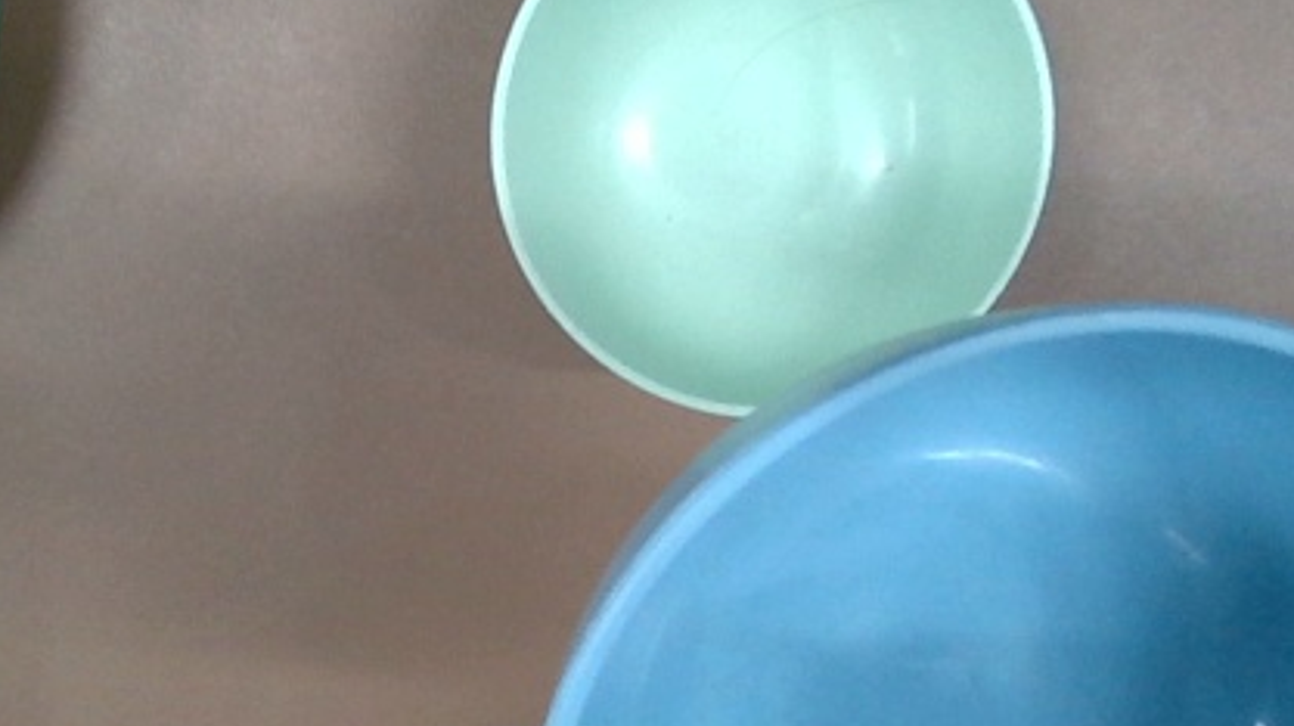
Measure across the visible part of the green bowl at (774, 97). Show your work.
Actual span ≈ 13.4 cm
Edges: (502, 224), (1029, 3)
Span in the image = √((1029 − 502)² + (224 − 3)²) = 571 px
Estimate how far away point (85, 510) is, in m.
0.357
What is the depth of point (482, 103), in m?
0.336
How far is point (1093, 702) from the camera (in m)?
0.191
